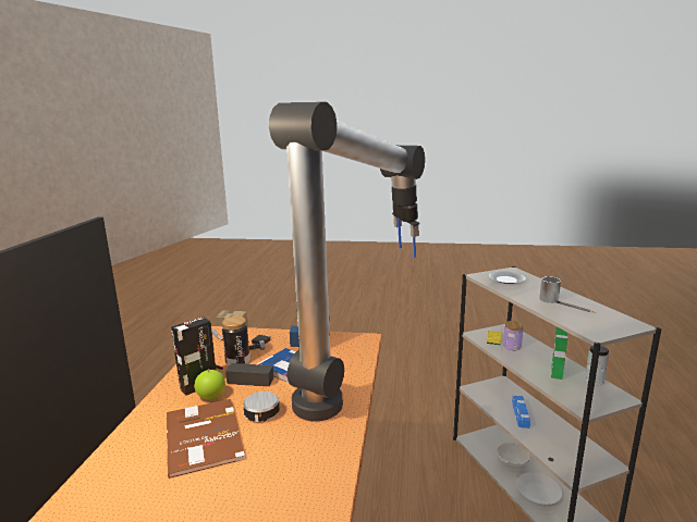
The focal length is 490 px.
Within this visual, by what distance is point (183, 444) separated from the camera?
1.06m

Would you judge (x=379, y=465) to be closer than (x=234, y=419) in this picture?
No

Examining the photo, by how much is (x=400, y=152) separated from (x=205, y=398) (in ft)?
2.67

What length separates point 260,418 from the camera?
1.14 m

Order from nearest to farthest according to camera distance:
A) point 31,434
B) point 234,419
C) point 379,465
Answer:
point 234,419, point 31,434, point 379,465

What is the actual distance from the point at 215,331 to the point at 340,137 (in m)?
0.84

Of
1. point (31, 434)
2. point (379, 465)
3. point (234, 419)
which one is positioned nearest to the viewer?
point (234, 419)

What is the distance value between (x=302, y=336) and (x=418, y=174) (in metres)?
0.60

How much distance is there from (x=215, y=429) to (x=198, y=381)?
0.15 meters

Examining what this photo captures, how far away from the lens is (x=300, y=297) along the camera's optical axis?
1087mm

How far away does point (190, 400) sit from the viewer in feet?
4.07

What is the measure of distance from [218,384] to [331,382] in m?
0.30

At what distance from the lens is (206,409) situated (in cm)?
118.5

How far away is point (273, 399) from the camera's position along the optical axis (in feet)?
3.86

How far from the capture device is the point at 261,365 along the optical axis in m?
1.32

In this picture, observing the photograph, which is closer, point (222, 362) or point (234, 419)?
point (234, 419)

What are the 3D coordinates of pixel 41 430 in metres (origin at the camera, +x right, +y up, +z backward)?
(-0.853, -0.470, -1.366)

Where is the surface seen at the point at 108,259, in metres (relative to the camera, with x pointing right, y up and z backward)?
(-0.803, 0.006, -1.640)

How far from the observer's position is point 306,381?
1.14 meters

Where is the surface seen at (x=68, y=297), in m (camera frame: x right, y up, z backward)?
(-0.832, -0.108, -1.455)

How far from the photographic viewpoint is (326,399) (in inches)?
46.01

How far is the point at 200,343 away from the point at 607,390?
1449 millimetres
